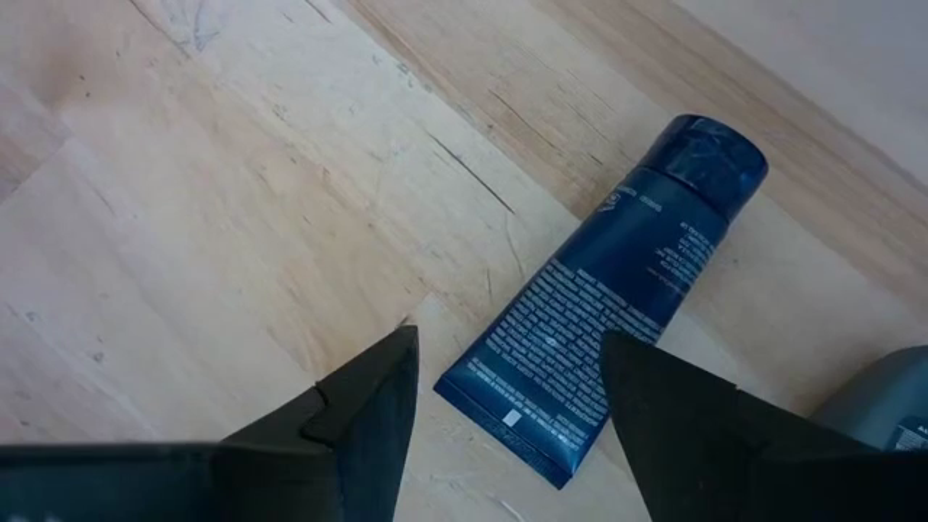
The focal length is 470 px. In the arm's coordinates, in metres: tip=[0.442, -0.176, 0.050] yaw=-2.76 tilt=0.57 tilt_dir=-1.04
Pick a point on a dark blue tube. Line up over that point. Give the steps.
Dark blue tube: at (609, 296)
Spot straight below the gripper: (512, 351)
Offset right in the image ≈ 0.027 m
Offset up in the image ≈ 0.014 m
Image right, in the arm's axes = (cos(yaw), sin(yaw)) = (cos(-2.76), sin(-2.76)) = (-0.928, -0.372)
Image up, in the arm's axes = (-sin(yaw), cos(yaw)) = (0.372, -0.928)
Move = offset right · image right + offset up · image up = 0.027 · (-0.928, -0.372) + 0.014 · (0.372, -0.928) = (-0.020, -0.023) m
New position = tip + move = (0.442, -0.176) + (-0.020, -0.023) = (0.422, -0.199) m
Length of the move = √((-0.020)² + (-0.023)²) = 0.030 m
Lined up already (within 0.02 m)? 0.030 ≥ 0.02, so no
